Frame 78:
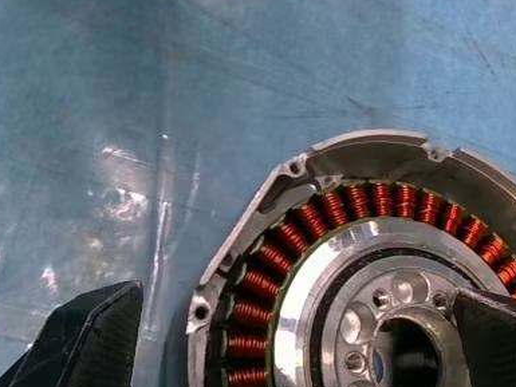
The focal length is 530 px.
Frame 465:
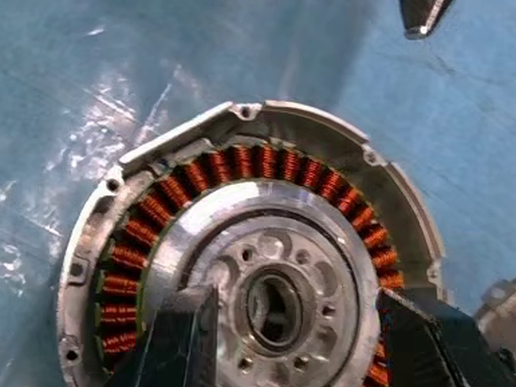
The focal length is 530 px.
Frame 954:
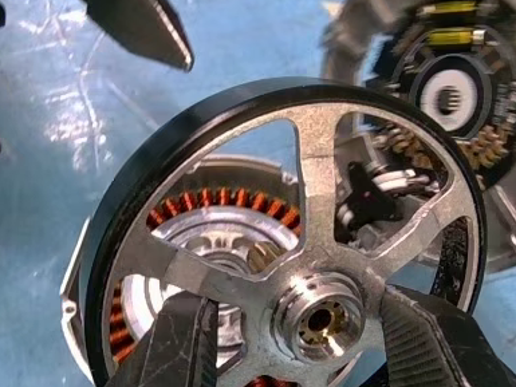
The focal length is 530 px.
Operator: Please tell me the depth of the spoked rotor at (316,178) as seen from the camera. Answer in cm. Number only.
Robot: 9.0
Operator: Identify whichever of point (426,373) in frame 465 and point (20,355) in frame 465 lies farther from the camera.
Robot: point (20,355) in frame 465
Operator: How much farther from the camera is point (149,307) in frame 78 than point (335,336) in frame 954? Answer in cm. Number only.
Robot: 2.8
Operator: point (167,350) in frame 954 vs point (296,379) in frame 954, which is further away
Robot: point (296,379) in frame 954
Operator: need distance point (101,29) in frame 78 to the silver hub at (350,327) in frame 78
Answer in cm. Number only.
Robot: 10.6
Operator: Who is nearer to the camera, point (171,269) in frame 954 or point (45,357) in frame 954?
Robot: point (171,269) in frame 954
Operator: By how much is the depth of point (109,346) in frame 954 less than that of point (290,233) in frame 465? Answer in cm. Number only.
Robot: 3.2
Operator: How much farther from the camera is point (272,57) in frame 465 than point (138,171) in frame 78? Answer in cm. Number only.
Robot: 3.0
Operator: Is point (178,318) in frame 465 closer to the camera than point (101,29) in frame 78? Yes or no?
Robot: yes
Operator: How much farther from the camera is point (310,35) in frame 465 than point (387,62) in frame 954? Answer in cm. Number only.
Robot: 3.0
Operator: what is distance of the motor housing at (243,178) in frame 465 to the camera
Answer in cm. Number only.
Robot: 12.1
